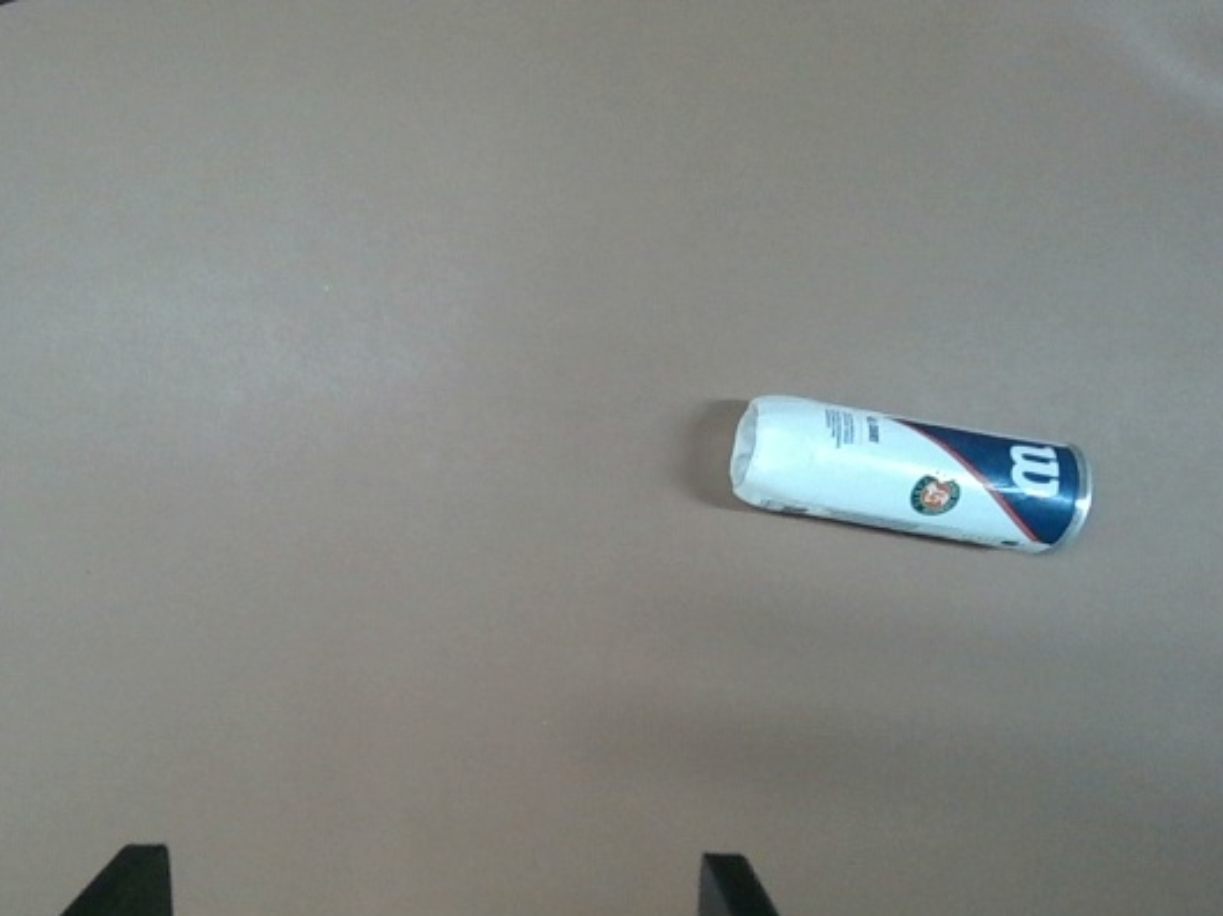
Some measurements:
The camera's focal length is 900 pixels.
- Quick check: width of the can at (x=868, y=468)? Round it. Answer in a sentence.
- That'd be about 7 cm.
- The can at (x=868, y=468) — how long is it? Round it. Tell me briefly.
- Roughly 22 cm.
